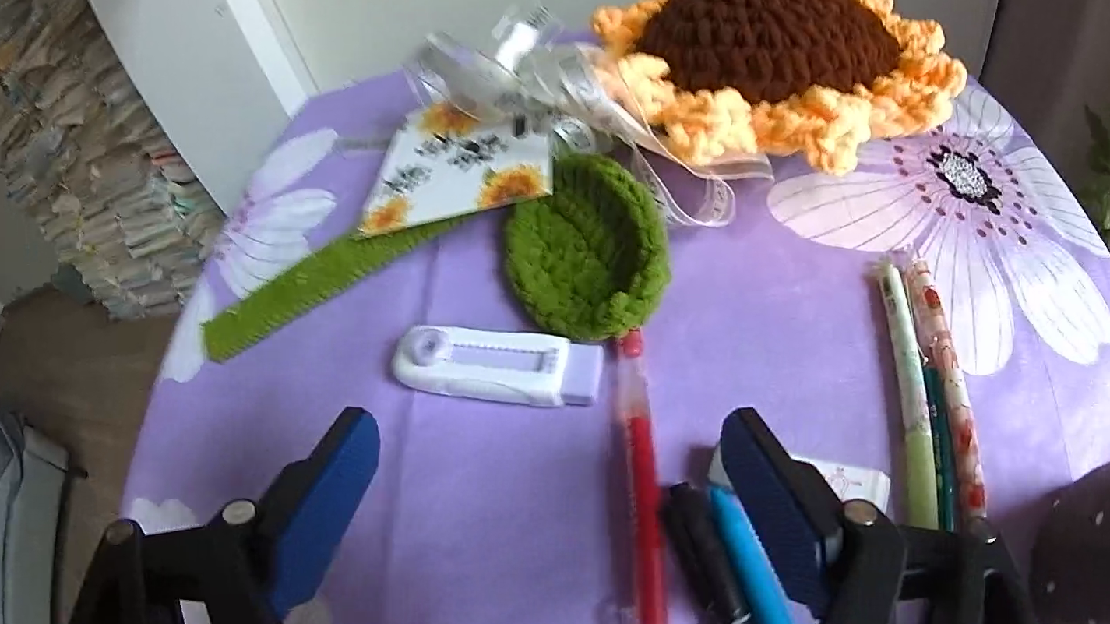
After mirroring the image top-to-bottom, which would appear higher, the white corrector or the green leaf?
The white corrector
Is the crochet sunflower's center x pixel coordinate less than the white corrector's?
No
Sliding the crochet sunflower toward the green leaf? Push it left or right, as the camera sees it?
Left
